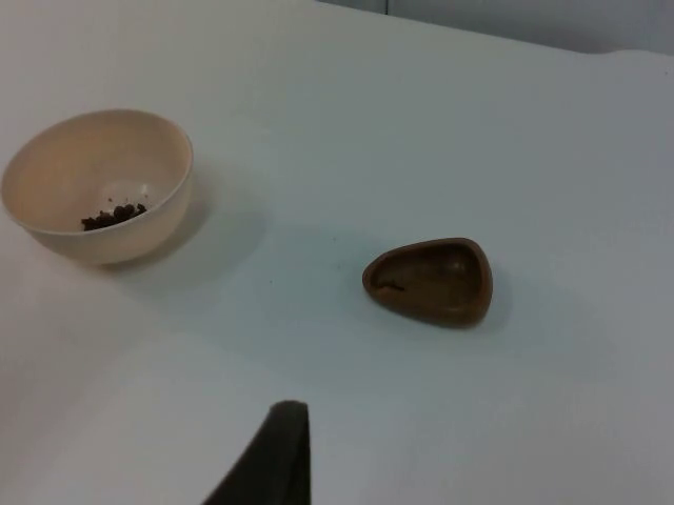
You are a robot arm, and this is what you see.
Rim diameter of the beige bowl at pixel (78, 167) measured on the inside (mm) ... 136
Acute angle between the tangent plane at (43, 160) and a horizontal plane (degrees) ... 70
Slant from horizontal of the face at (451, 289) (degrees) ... 15
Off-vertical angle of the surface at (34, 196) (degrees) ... 22
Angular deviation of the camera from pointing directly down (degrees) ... 42
